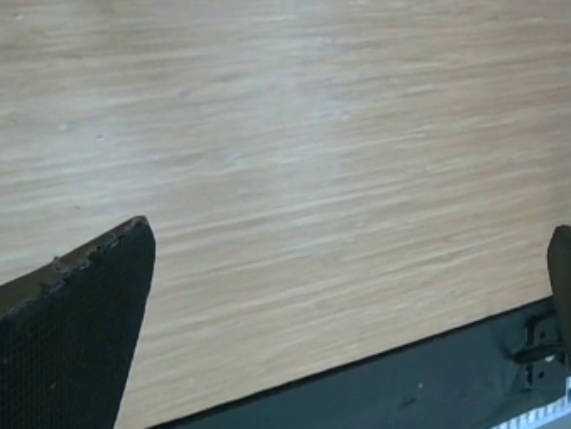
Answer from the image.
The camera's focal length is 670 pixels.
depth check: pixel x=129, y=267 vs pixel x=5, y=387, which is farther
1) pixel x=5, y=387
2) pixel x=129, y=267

2) pixel x=129, y=267

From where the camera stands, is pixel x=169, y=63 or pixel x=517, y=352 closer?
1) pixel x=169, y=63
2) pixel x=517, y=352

1) pixel x=169, y=63

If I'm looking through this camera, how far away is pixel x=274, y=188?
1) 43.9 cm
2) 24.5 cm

1) 43.9 cm

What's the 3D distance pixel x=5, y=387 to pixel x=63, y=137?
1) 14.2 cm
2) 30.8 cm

2) 30.8 cm

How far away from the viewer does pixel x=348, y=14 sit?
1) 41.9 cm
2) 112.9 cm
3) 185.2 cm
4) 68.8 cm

1) 41.9 cm

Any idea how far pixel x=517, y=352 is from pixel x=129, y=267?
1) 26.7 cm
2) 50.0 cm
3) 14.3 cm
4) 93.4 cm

2) 50.0 cm

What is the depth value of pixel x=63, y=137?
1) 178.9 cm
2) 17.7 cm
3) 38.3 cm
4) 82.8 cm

3) 38.3 cm

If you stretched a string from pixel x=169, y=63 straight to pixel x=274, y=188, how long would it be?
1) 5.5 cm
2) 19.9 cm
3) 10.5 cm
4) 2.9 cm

3) 10.5 cm

